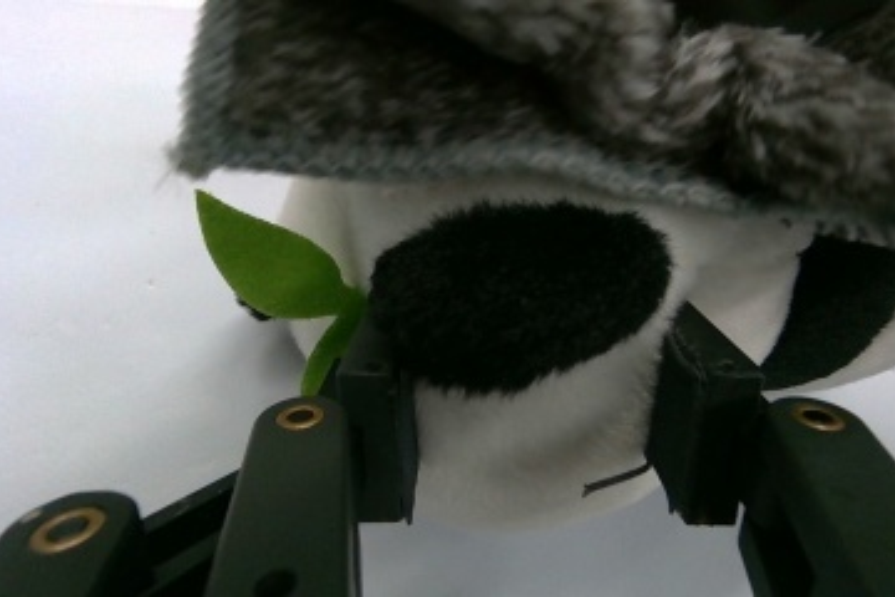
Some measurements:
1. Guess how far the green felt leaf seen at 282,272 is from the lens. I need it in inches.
~3.8 in
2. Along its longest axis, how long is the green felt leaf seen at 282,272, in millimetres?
~27 mm
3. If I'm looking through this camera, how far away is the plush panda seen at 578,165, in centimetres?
~7.4 cm
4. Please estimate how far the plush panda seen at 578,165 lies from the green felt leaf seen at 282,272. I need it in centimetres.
~5.5 cm
